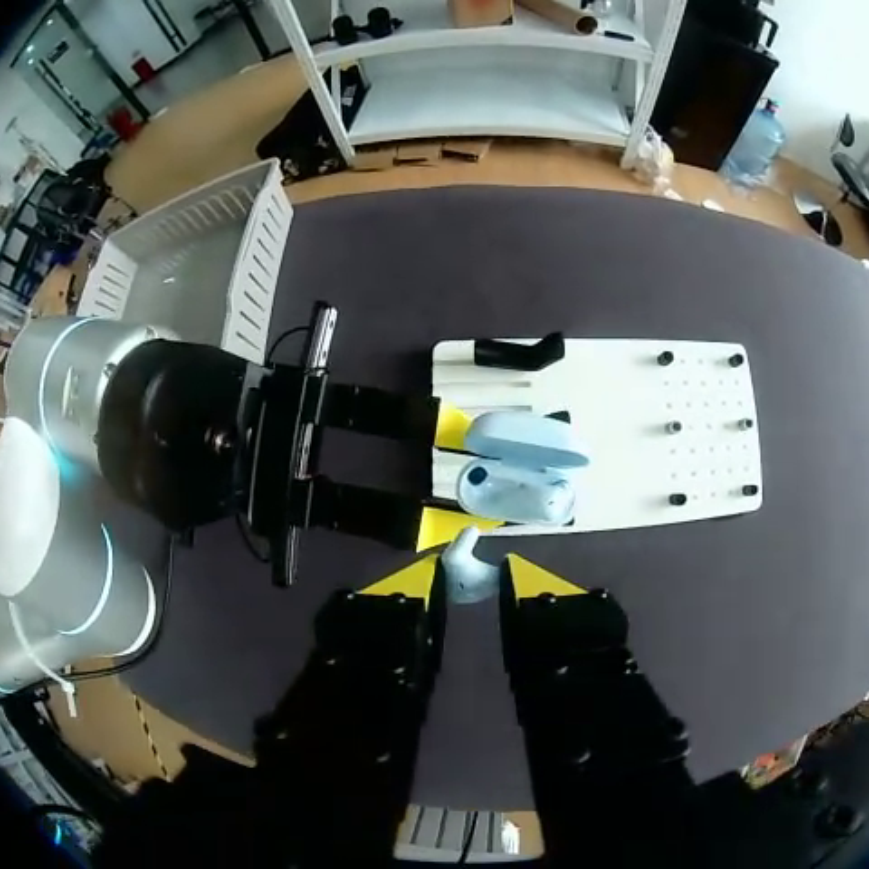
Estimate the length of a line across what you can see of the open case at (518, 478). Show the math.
True span ~ 4.2 cm
Opposite edges: (512, 520), (530, 413)
Span in pixels = sqrt((530 - 512)**2 + (520 - 413)**2) = 109 px
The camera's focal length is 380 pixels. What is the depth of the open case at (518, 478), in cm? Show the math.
Depth = focal length * true span / span in pixels = 380 * 4.2 / 109 = 14.6 cm
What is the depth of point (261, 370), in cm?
14.5
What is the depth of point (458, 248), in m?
0.341
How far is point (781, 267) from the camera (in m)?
0.332
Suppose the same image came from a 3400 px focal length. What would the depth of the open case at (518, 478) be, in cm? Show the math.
Depth = focal length * true span / span in pixels = 3400 * 4.2 / 109 = 131.0 cm
